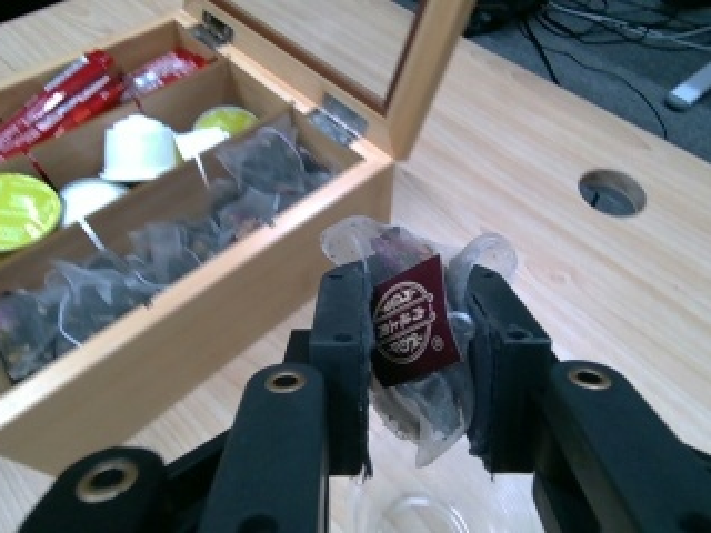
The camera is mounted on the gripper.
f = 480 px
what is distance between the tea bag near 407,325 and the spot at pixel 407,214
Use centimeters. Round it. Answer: The segment joining the tea bag near 407,325 and the spot at pixel 407,214 has a length of 26 centimetres.
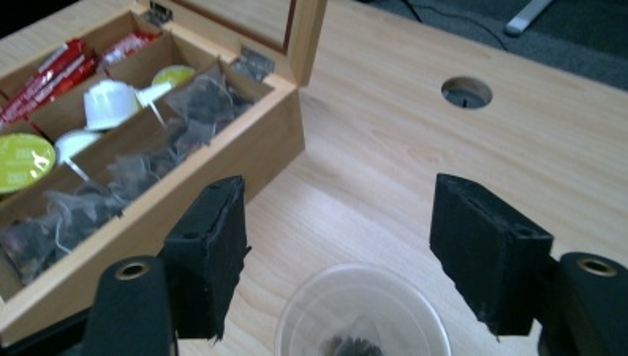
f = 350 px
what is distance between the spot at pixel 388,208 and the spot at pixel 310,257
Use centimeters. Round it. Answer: The segment joining the spot at pixel 388,208 and the spot at pixel 310,257 has a length of 7 centimetres.
